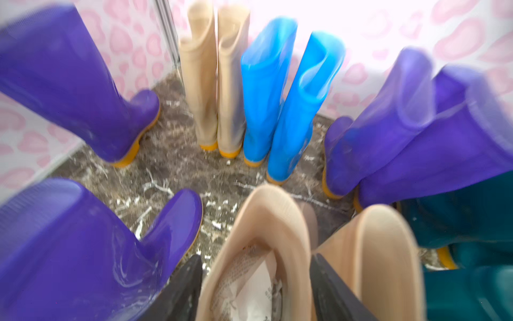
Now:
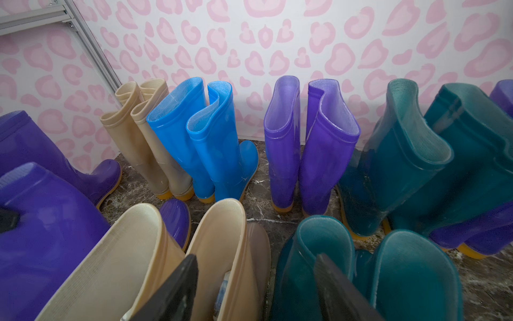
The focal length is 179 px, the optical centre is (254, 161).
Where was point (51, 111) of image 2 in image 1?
[90, 12]
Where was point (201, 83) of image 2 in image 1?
[296, 27]
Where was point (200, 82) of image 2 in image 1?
[296, 25]
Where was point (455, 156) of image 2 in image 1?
out of view
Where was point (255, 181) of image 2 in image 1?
[305, 157]
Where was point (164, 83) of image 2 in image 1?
[248, 13]
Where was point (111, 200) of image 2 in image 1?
[149, 135]
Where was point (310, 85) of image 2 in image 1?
[446, 69]
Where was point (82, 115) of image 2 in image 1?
[121, 26]
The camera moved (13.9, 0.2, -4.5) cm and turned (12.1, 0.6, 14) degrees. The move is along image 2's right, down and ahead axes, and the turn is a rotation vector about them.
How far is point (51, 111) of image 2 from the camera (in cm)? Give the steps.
Match in image 1: (90, 12)
Lens distortion: small, but non-square pixels can throw off triangulation
Depth by eye: about 54.8 cm
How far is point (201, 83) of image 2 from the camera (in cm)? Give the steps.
Match in image 1: (296, 27)
Lens distortion: small, but non-square pixels can throw off triangulation
Depth by eye: about 38.9 cm
